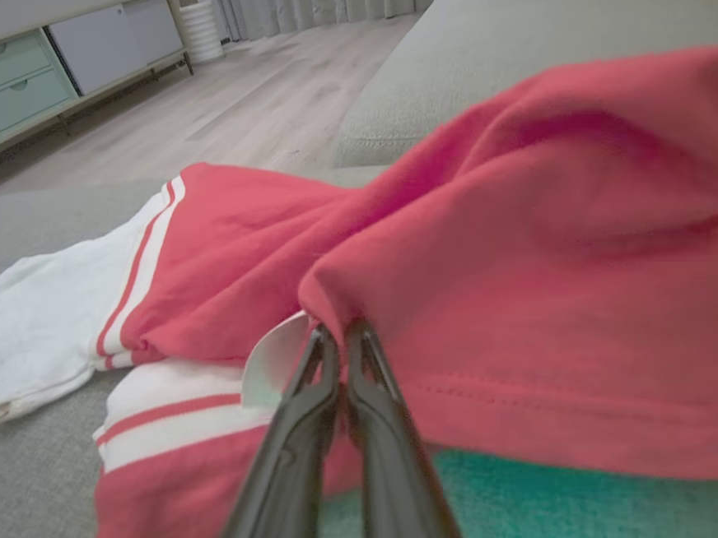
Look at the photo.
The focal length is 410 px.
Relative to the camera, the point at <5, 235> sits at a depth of 295 mm.
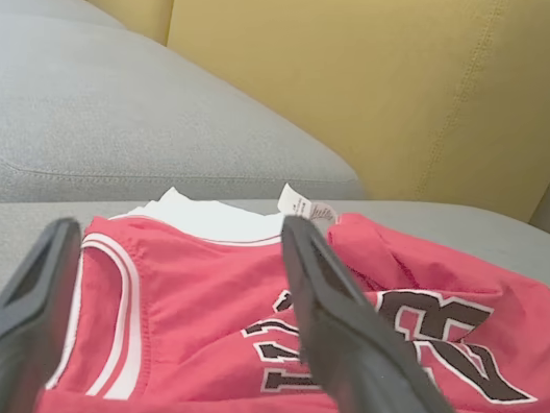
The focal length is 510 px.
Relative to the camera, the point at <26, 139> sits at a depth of 552 mm.
